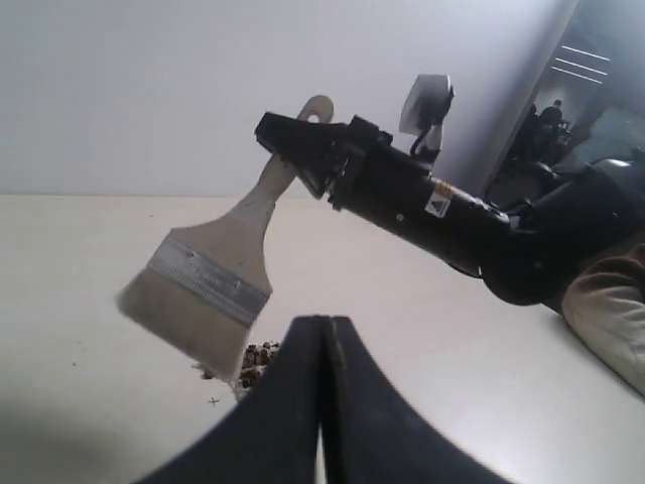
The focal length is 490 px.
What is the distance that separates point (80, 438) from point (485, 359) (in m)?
0.474

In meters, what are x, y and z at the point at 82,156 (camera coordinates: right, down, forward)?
(-0.311, -0.082, 0.652)

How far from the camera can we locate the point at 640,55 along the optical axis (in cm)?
123.6

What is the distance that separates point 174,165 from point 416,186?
50.1 centimetres

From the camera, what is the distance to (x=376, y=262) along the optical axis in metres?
0.805

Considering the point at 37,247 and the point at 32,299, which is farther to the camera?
the point at 37,247

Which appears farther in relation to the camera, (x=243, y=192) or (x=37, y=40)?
(x=243, y=192)

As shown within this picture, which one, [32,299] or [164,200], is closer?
[32,299]

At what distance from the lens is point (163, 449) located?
0.356 metres

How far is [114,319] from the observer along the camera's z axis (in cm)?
46.5

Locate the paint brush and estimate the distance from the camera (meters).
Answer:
[206, 282], 0.289 meters

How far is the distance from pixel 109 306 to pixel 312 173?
0.879 feet

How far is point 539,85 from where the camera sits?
1.324 meters

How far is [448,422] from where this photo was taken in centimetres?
49.1

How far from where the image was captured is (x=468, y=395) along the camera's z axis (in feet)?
1.792

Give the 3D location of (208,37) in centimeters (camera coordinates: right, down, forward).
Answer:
(-15.4, -24.9, 68.5)

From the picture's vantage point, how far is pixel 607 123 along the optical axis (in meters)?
1.326

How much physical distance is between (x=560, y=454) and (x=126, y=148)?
0.636 m
